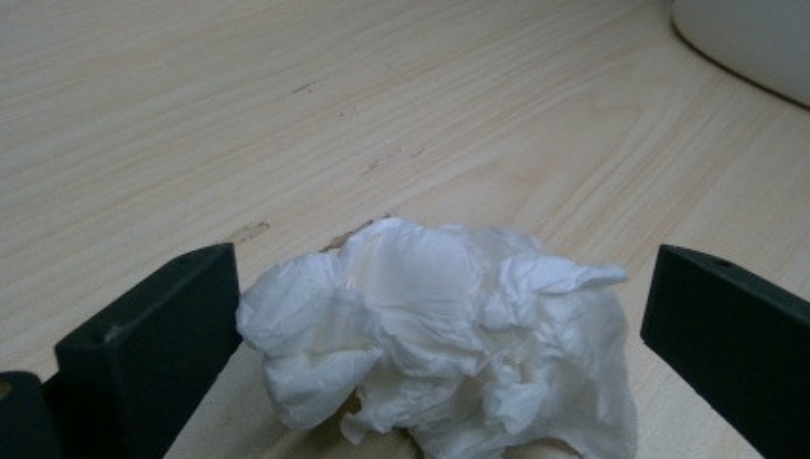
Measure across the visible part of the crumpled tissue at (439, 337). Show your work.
True size ≈ 8.7 cm
Edge pixels: (243, 337), (625, 337)
Apparent size = 625 − 243 = 382 px
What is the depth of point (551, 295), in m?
0.09
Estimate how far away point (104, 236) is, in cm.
14.4
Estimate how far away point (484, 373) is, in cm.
8.6
